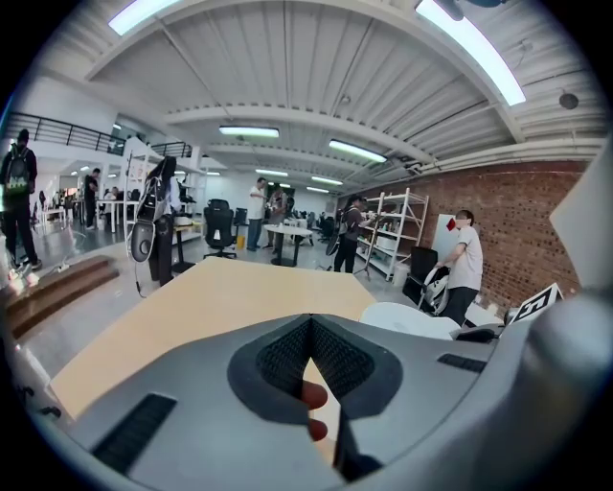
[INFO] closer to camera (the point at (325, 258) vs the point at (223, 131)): The point at (223, 131)
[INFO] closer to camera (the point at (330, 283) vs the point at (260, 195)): The point at (330, 283)
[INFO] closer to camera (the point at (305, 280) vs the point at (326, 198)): The point at (305, 280)
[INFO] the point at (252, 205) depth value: 3.19 meters
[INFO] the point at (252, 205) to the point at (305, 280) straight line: 2.92 meters
